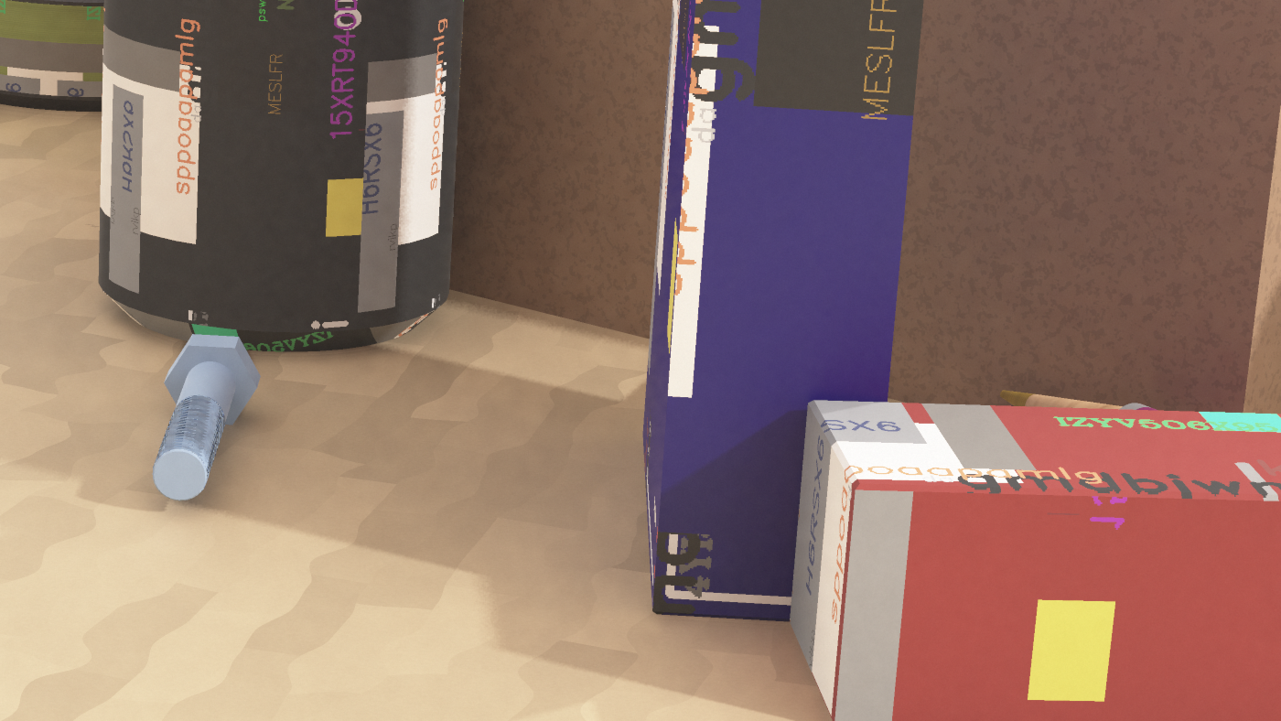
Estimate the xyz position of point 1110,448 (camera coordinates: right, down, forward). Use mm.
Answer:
(75, 14, 522)

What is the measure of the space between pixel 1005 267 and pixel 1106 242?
24 millimetres

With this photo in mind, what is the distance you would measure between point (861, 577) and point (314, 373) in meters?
0.202

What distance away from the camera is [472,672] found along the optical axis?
520 millimetres

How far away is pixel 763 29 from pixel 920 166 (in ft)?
0.493

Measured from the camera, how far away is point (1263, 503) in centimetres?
50.4

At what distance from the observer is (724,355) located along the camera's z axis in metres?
0.536

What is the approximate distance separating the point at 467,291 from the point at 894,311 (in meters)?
0.220

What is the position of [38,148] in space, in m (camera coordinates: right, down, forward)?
(-0.157, -0.055, 0.850)

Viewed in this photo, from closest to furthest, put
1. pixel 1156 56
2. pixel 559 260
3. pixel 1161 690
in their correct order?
pixel 1161 690 < pixel 1156 56 < pixel 559 260

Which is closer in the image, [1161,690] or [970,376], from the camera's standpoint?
[1161,690]

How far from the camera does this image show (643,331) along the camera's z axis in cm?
71.4

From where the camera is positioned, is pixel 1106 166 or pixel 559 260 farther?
pixel 559 260

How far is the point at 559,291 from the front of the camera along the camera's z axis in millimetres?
725

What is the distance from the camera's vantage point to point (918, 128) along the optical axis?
665mm

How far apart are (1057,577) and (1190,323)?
0.148 metres

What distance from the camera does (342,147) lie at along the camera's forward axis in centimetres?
67.0

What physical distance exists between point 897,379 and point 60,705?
23.7cm

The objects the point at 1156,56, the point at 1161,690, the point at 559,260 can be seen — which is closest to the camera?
the point at 1161,690

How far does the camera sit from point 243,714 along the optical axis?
49.7 cm

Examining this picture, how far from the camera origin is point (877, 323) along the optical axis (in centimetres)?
53.5

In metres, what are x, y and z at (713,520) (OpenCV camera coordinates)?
(0.012, 0.027, 0.544)
